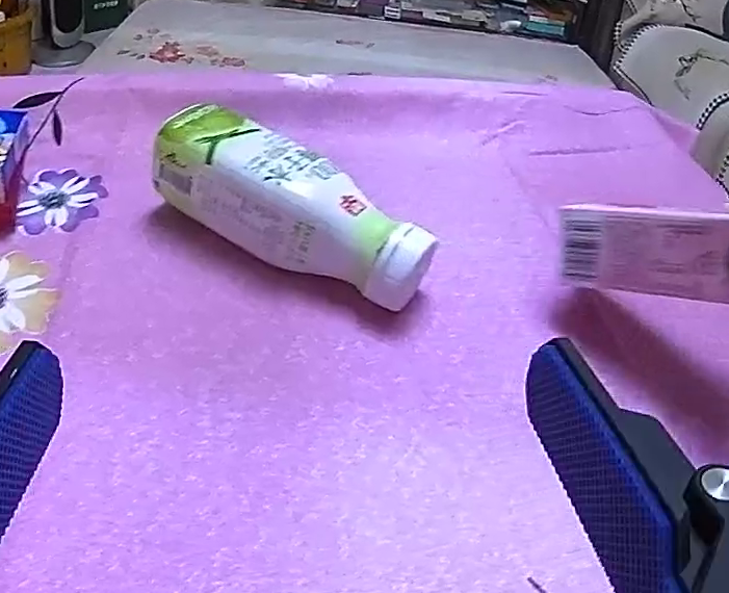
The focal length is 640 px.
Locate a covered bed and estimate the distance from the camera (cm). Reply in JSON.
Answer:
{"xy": [335, 34], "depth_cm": 212.1}

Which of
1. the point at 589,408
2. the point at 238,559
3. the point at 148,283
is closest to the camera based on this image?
the point at 589,408

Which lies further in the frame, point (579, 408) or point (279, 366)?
point (279, 366)

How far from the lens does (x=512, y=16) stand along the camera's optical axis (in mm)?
2353

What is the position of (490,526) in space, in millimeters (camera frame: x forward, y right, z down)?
(225, 48, 87)

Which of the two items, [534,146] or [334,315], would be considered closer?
[334,315]

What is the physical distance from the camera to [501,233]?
1.199 ft

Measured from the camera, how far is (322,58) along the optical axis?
6.348ft

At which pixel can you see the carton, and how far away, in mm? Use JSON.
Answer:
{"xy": [668, 253], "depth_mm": 272}

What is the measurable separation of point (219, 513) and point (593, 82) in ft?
7.228

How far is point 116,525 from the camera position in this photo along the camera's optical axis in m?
0.201

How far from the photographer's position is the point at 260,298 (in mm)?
298

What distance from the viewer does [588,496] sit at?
95 mm

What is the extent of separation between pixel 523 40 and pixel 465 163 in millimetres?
2198

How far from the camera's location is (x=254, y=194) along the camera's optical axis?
0.287 metres

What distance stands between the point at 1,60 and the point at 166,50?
25.56 inches

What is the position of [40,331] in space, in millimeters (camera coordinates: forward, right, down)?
(258, -142, 20)

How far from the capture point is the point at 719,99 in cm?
146.9

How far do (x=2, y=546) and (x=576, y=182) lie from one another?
39.3cm
